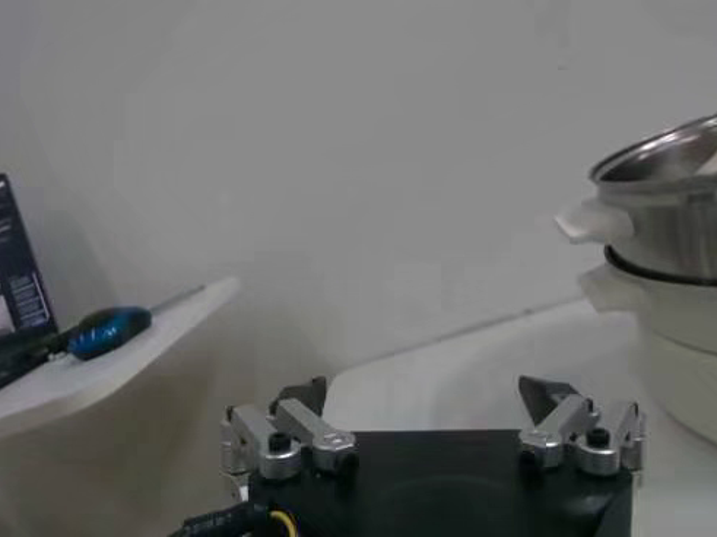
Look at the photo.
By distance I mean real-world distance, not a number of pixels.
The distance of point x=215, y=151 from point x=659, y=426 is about 66 centimeters.
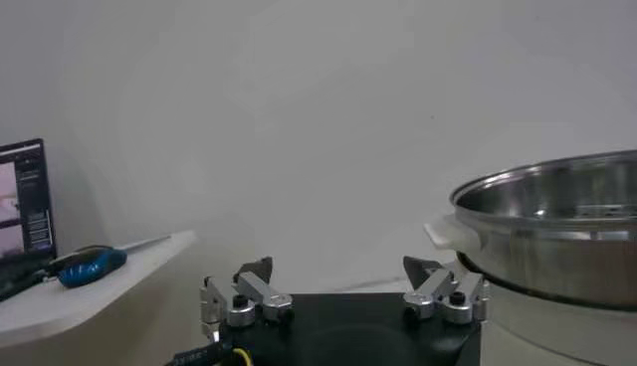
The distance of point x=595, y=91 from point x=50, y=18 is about 111 centimeters.
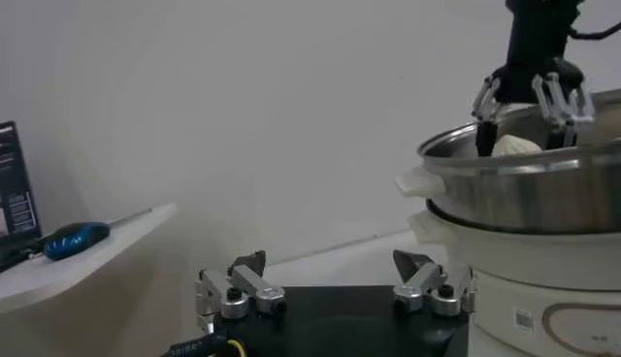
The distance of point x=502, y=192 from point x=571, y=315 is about 12 centimeters.
